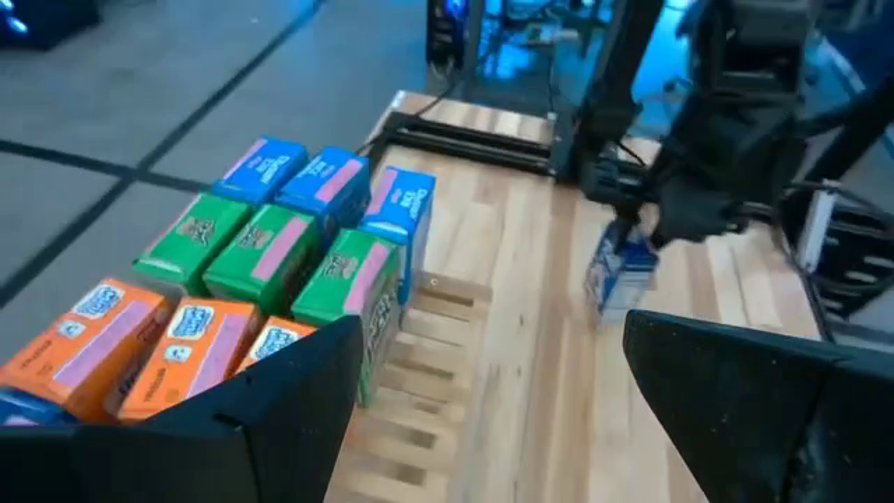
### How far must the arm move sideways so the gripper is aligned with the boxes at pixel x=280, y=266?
Best guess: 120 mm left.

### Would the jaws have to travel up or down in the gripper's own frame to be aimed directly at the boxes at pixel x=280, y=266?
It's down.

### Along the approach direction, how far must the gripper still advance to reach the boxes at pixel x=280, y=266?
Around 172 mm to go.

